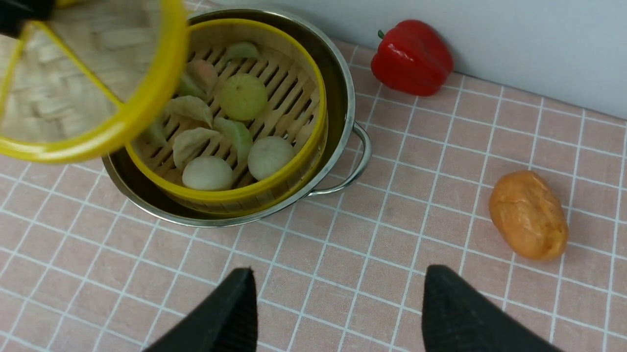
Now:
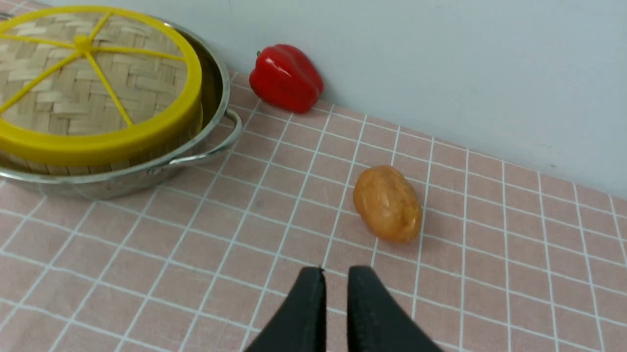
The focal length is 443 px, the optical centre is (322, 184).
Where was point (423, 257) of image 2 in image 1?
[566, 270]
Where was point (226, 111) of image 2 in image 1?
[353, 128]
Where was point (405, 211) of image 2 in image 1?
[549, 235]
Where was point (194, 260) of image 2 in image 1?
[336, 276]
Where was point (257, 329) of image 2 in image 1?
[399, 347]
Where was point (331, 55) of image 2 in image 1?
[463, 29]
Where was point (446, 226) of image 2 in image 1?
[594, 230]
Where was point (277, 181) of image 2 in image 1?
[406, 184]
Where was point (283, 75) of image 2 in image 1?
[408, 63]
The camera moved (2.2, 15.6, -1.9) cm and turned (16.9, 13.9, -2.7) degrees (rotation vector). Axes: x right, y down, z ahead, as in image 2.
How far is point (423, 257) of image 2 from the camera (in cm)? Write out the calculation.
Match in image 1: (566, 270)
Lens distortion: small
Corrected for the turn = (566, 270) rotated by (-16.9, -13.9, 2.7) degrees = (450, 412)
Parallax in y = 412 - 257 = 155 px
Pixels from centre = 412 - 184 = 228 px
Depth = (focal length * move down - pixels from centre * move ahead) / parallax = (443 * 15.6 - 228 * (-1.9)) / 155 = (6910.8 - (-433.2)) / 155 = 7344 / 155 = 47.4 cm
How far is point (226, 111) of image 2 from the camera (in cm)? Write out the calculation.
Match in image 1: (353, 128)
Lens distortion: small
Corrected for the turn = (353, 128) rotated by (-16.9, -13.9, 2.7) degrees = (243, 259)
Parallax in y = 259 - 111 = 148 px
Pixels from centre = 259 - 184 = 75 px
Depth = (focal length * move down - pixels from centre * move ahead) / parallax = (443 * 15.6 - 75 * (-1.9)) / 148 = (6910.8 - (-142.5)) / 148 = 7053.3 / 148 = 47.7 cm
